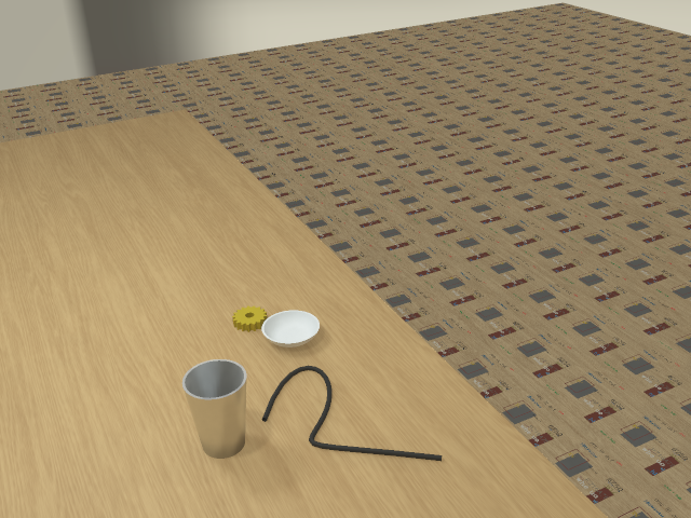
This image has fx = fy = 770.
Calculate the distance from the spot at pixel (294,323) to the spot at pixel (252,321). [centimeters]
6.3
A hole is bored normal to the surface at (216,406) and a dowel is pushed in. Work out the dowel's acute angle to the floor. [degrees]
6
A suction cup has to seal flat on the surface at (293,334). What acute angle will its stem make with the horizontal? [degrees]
90
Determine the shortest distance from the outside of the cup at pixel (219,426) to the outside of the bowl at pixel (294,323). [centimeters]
15.5
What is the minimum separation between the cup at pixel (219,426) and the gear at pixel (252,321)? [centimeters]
20.5
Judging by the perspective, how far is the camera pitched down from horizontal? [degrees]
30
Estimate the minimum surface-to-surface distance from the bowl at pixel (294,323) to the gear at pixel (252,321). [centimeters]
1.4
